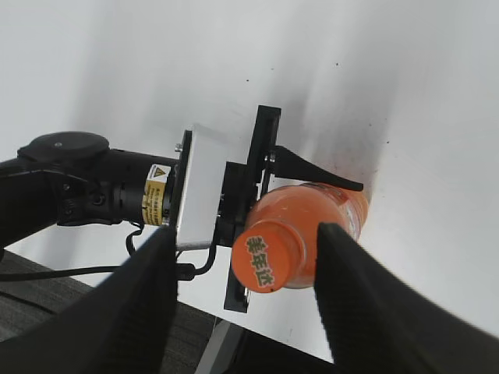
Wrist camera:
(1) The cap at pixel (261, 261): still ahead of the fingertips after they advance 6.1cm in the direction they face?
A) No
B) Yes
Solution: A
